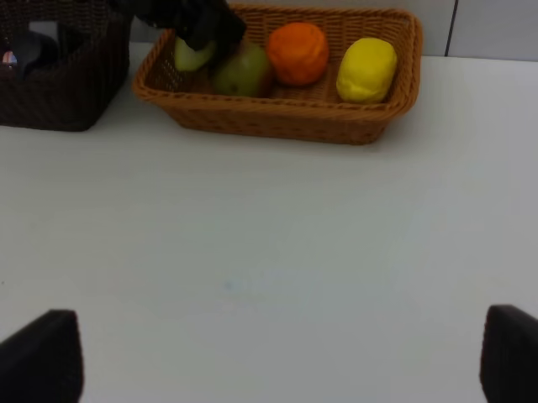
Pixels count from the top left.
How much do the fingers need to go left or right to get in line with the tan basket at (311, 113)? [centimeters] 3.9 cm to the right
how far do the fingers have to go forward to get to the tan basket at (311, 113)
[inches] 15.2 in
